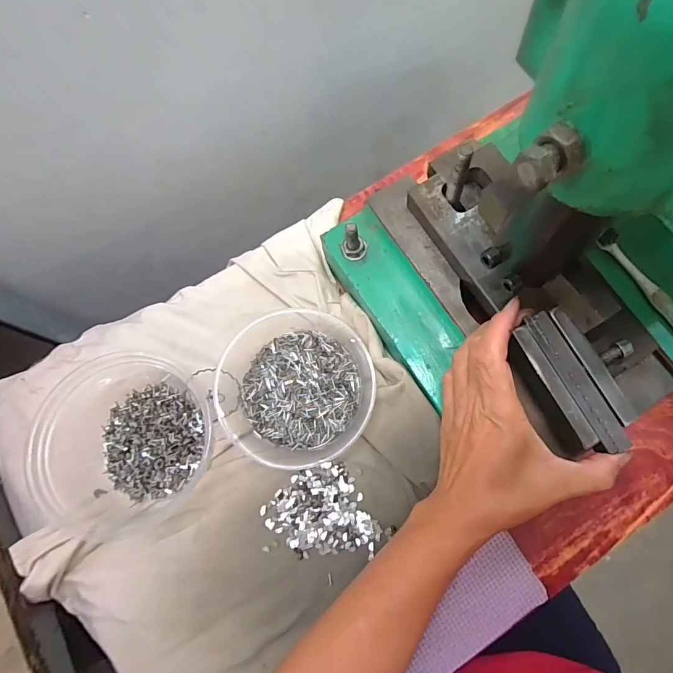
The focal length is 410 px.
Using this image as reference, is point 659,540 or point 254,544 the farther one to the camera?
point 659,540

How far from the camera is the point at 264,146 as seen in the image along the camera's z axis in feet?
1.720

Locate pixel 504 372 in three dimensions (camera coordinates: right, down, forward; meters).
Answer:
(0.098, 0.021, 0.227)

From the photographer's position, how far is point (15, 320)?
0.512m

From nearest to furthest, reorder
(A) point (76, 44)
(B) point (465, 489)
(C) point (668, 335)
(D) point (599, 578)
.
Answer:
1. (B) point (465, 489)
2. (C) point (668, 335)
3. (A) point (76, 44)
4. (D) point (599, 578)

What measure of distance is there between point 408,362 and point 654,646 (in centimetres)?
110.6

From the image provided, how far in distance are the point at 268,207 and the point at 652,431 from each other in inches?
20.97

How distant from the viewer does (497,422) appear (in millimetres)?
226

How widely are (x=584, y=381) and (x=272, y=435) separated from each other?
23.2 centimetres

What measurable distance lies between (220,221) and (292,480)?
0.396 metres

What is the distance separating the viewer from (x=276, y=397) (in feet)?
1.118

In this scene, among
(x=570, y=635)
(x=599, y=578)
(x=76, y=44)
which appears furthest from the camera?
(x=599, y=578)

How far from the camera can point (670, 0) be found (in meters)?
0.092

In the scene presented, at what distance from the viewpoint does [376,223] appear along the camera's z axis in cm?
34.3

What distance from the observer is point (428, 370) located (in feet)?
1.017

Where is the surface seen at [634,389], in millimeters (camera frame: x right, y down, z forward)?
(218, 38, 274)

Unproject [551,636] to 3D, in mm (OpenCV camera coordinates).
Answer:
(243, 340, 415)

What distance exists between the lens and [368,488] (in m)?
0.331

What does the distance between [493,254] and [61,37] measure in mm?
354

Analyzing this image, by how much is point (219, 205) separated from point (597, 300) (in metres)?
0.488

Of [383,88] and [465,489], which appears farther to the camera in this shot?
[383,88]

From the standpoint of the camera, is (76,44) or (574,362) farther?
(76,44)

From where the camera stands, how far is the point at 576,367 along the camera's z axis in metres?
0.242
